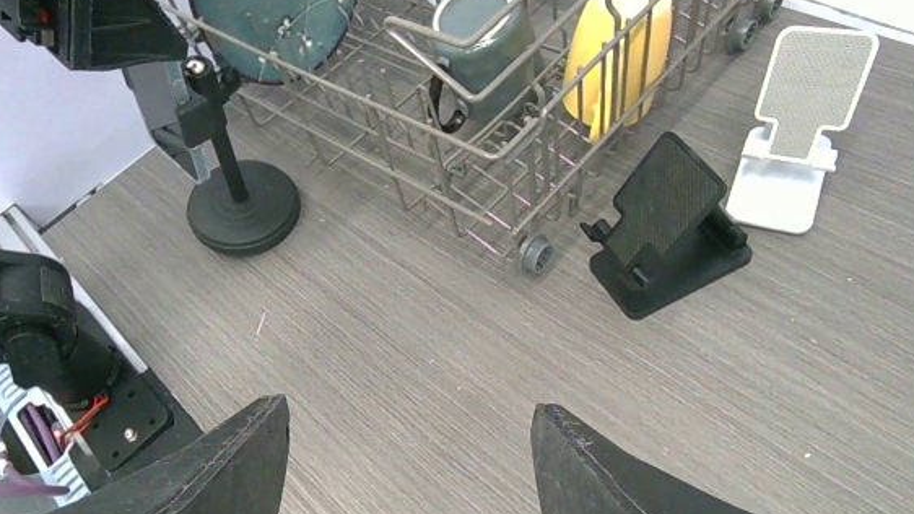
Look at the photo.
* **distance, fingertips to the stand at (674,243):** 14.0 in
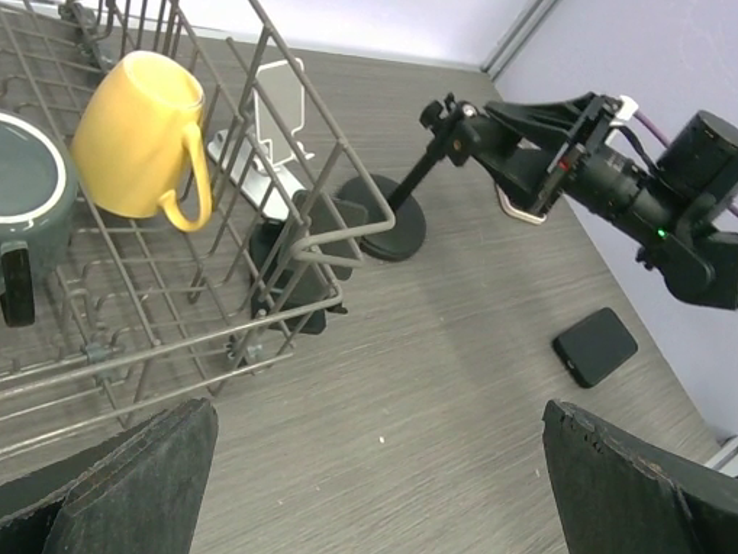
* **distance, fingertips to the yellow mug at (138,134):** 13.1 in
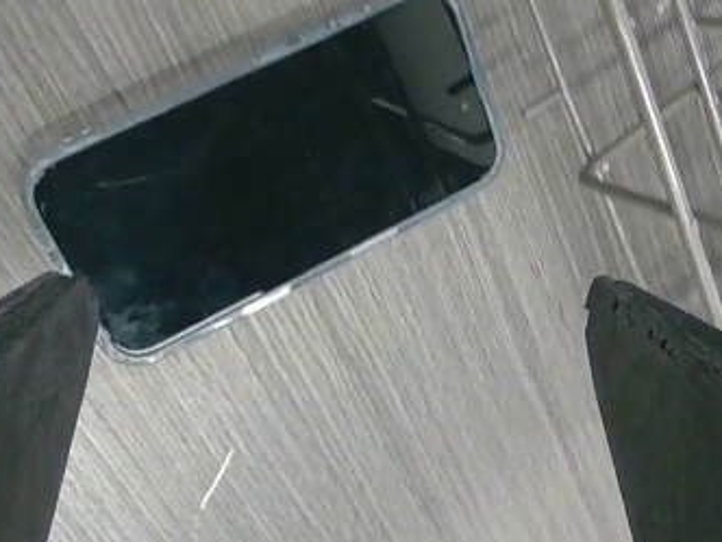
* **distance, fingertips to the phone at (240,190):** 4.9 in
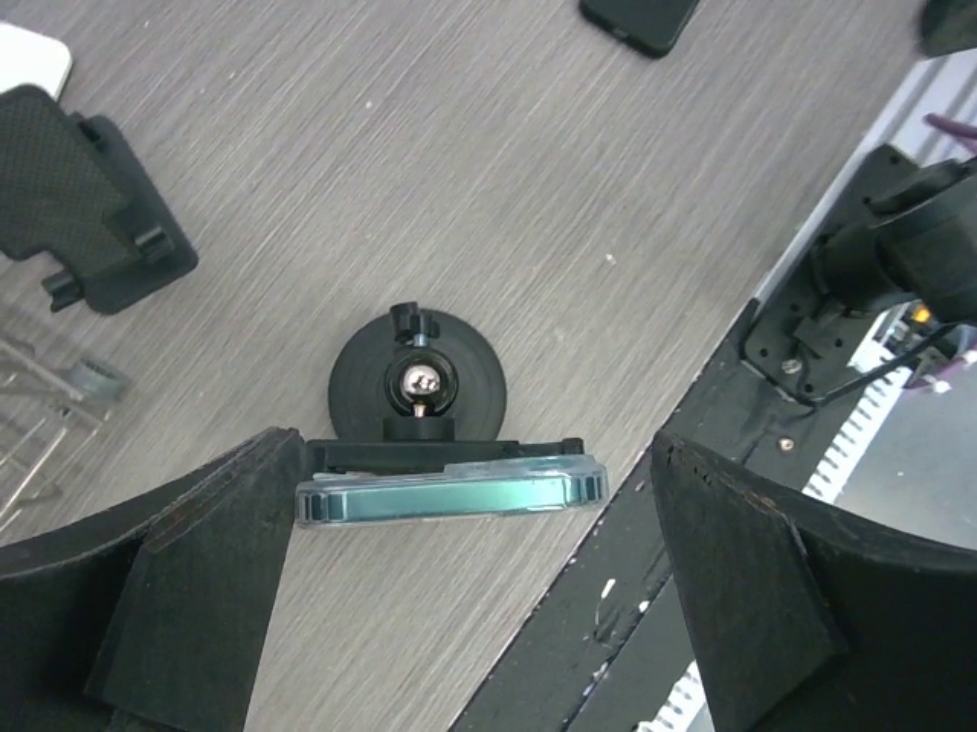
* **distance, fingertips to the phone at (649,26):** 15.4 in
